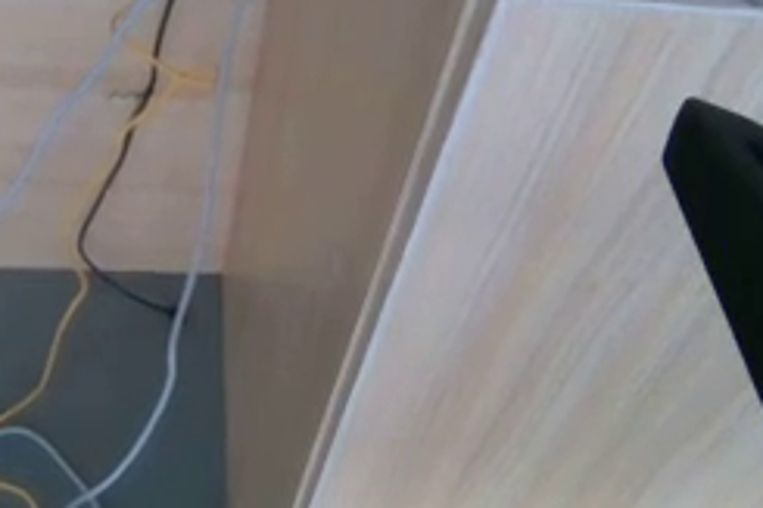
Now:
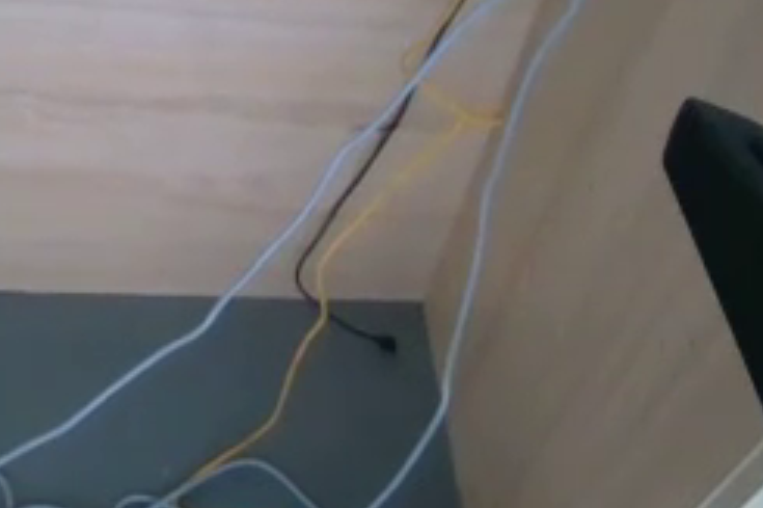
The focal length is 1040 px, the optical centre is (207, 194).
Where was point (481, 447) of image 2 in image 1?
[235, 417]
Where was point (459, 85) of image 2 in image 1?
[206, 51]
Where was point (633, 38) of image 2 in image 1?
out of view
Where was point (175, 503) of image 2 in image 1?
out of view
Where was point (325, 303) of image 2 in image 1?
[120, 276]
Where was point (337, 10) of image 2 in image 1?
out of view
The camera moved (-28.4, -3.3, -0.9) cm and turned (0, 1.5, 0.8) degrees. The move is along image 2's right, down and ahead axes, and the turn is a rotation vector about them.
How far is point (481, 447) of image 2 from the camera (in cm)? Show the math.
Same point in image 1: (235, 417)
Lens distortion: small
Corrected for the turn = (235, 417) rotated by (0, -1.5, -0.8) degrees = (211, 417)
Parallax in x = 211 − 481 = -270 px
Pixels from centre = 211 − 207 = 4 px
Depth = (focal length × move right − pixels from centre × move ahead) / parallax = (1040 × (-28.4) − 4 × (-0.9)) / (-270) = (-29536 − (-3.6)) / (-270) = -29532.4 / (-270) = 109.4 cm
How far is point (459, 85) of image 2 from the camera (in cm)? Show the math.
Same point in image 1: (206, 51)
Lens distortion: small
Corrected for the turn = (206, 51) rotated by (0, -1.5, -0.8) degrees = (177, 51)
Parallax in x = 177 − 459 = -282 px
Pixels from centre = 177 − 207 = -30 px
Depth = (focal length × move right − pixels from centre × move ahead) / parallax = (1040 × (-28.4) − (-30) × (-0.9)) / (-282) = (-29536 − 27) / (-282) = -29563 / (-282) = 104.8 cm
